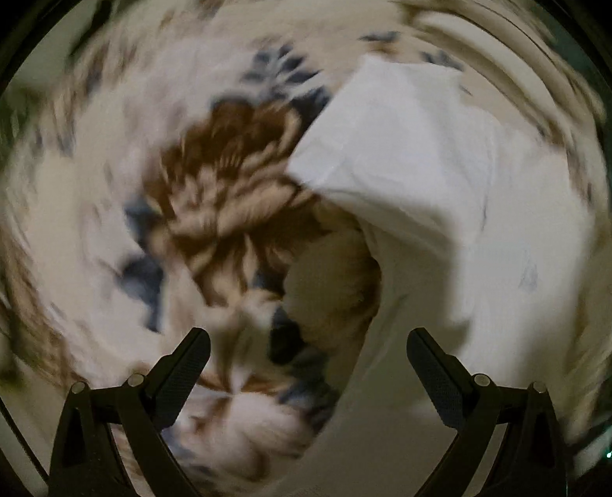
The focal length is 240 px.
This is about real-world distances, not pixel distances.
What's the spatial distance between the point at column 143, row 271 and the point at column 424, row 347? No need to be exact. 16 cm
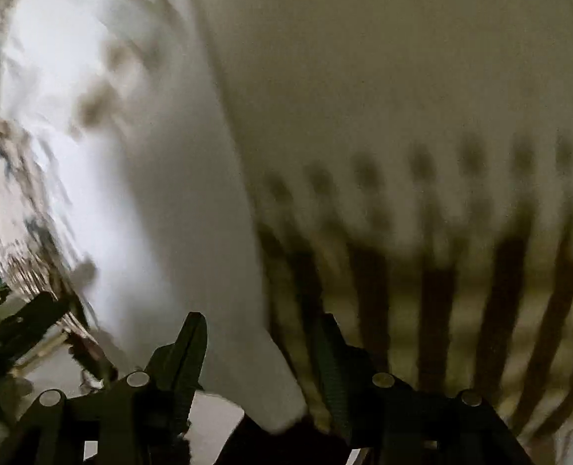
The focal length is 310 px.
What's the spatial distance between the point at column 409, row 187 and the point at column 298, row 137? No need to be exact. 8 cm
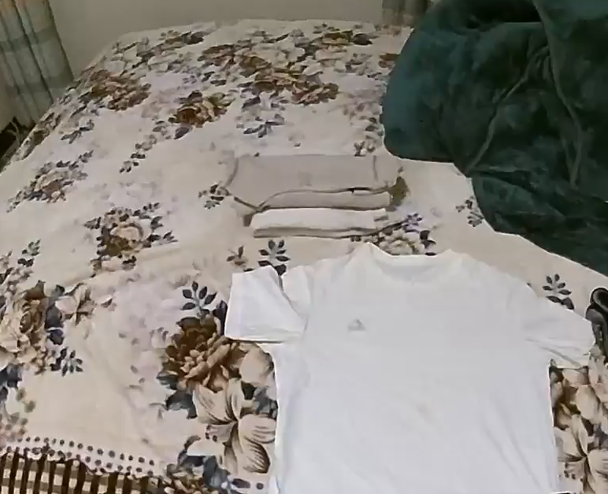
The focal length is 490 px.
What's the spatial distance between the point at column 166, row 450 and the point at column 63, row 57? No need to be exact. 216 cm
